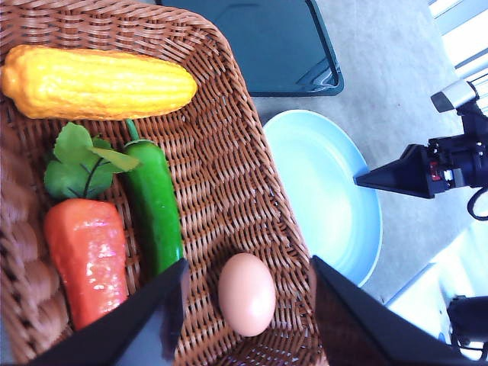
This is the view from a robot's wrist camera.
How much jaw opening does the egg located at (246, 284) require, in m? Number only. 0.044
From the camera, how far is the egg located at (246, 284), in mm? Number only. 256
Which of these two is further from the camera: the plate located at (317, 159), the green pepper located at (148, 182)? plate
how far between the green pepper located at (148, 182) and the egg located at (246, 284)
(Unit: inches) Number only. 4.0
